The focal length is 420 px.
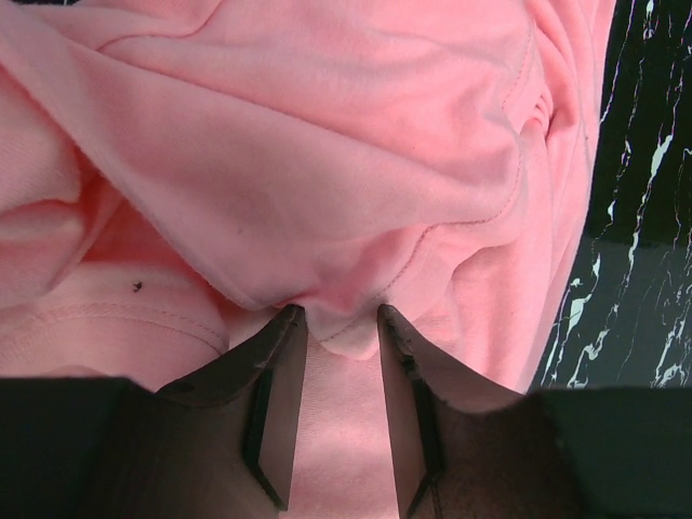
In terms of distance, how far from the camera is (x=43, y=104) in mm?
82

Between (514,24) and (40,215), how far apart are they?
0.499 ft

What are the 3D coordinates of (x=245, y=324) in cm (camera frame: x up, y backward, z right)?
(-1.9, -12.9, -3.1)

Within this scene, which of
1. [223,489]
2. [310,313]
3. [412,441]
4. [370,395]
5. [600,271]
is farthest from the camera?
[600,271]

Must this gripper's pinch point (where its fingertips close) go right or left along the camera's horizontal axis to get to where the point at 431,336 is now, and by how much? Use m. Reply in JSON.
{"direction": "right", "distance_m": 0.035}

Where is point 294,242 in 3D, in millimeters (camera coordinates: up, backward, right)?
(6, -123, -15)

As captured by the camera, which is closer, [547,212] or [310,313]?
[310,313]

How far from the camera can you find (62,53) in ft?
0.280

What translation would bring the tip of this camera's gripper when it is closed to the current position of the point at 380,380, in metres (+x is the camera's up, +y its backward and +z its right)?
(-0.027, -0.017, 0.015)

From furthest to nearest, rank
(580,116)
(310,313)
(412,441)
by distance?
(580,116)
(310,313)
(412,441)

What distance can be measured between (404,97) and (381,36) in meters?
0.018

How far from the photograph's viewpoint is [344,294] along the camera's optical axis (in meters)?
0.138

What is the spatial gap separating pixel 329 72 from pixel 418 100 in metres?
0.031

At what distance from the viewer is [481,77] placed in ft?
0.443

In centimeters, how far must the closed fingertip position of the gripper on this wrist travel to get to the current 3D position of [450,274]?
4.4

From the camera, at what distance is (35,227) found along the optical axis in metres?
0.091

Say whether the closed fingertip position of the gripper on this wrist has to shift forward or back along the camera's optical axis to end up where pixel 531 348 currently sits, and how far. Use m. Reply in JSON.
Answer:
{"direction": "forward", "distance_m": 0.053}

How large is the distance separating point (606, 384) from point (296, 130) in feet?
0.959

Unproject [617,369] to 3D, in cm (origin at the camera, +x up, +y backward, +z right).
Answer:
(-7.5, -29.6, 19.2)

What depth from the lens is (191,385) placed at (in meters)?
0.077

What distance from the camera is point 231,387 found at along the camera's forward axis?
0.076 metres

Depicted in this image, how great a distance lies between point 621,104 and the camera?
224 millimetres

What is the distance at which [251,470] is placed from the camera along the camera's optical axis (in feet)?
0.249

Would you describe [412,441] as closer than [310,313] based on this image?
Yes

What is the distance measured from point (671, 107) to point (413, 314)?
22.6 cm

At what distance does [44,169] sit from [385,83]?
0.086 m
